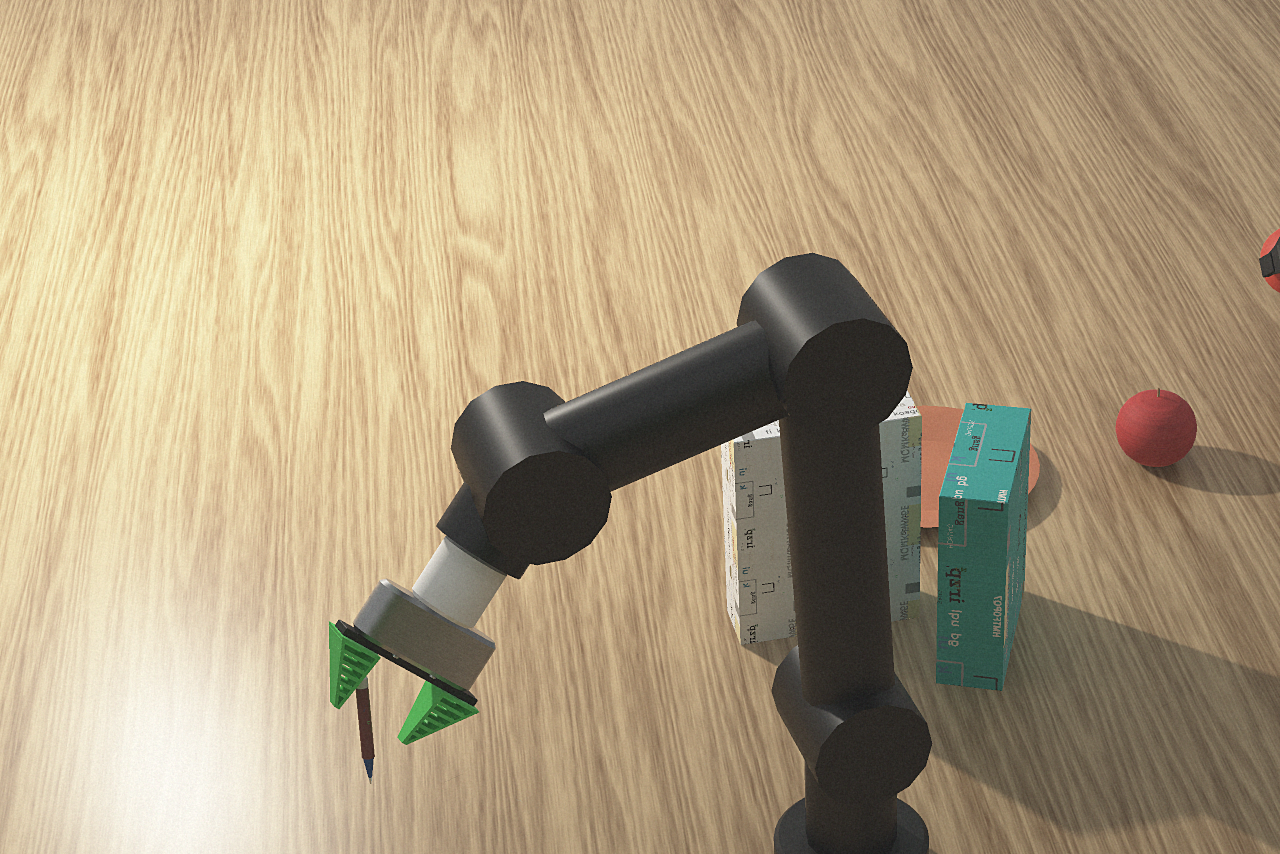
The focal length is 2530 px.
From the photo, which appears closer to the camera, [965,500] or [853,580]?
[853,580]

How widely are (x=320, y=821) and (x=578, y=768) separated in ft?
0.738

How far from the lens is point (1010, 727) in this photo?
7.243 feet

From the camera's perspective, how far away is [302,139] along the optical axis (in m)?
3.311

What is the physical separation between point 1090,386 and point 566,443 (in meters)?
1.030

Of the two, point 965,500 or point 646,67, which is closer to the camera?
point 965,500

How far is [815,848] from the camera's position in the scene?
2.029 m

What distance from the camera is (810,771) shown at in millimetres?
1993

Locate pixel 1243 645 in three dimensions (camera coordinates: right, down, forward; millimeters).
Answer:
(546, 198, 2291)

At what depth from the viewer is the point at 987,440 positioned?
223.1 centimetres

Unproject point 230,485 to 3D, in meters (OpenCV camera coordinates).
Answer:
(-0.421, 0.060, 2.603)

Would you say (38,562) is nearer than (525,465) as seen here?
No

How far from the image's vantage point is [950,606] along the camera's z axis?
7.273 feet

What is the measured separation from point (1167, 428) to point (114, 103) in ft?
5.285

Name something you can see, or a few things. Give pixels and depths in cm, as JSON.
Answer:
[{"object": "pen", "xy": [365, 726], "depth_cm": 184.9}]

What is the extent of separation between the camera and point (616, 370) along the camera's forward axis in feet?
9.068

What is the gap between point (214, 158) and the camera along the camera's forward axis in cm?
327.5

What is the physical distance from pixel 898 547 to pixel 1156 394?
38.4 centimetres
